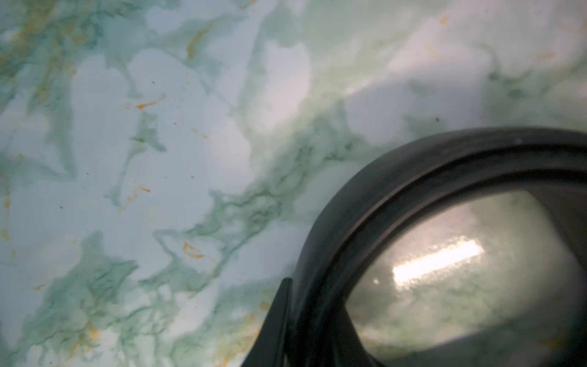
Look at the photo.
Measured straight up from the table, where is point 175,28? 0.0 centimeters
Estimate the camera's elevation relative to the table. 8.8 centimeters
